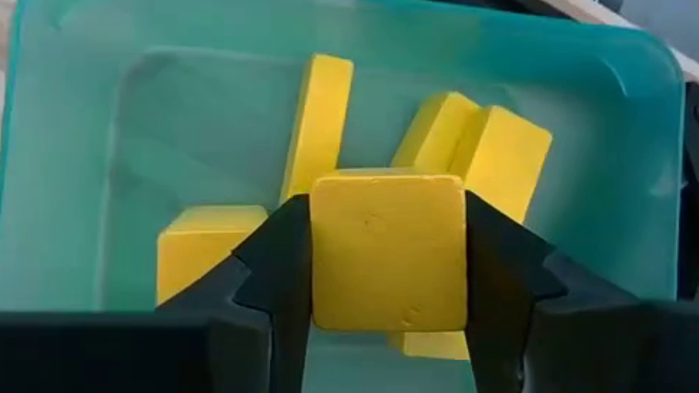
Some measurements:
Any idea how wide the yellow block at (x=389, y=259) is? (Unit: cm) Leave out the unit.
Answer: 2.8
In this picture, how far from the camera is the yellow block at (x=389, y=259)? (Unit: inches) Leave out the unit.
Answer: 3.5
